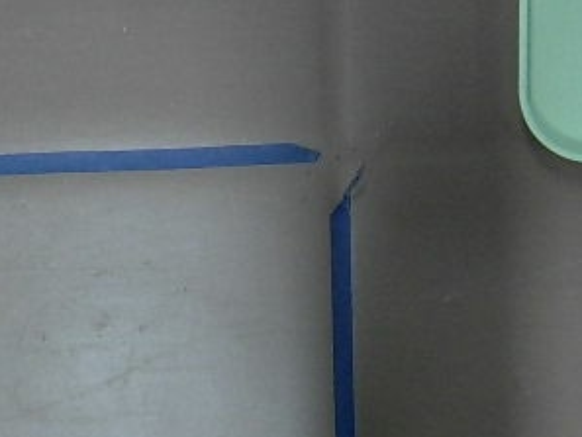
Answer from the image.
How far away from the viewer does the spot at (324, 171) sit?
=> 17.7 inches
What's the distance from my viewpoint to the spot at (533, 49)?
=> 17.3 inches
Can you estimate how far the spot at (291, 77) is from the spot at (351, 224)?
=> 3.0 inches
